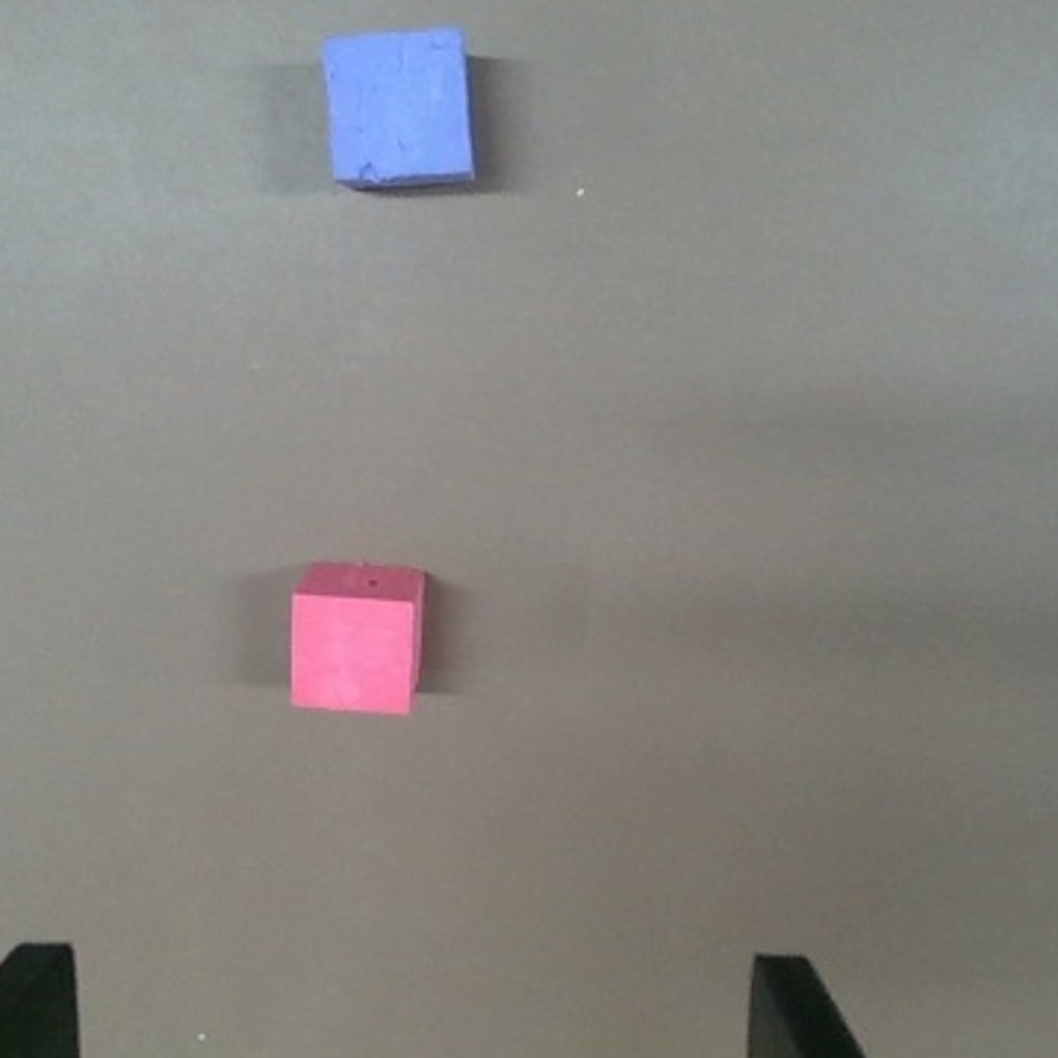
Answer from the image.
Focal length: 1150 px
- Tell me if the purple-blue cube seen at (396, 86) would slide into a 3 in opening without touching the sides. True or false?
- True
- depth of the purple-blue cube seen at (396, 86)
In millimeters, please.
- It's 493 mm away.
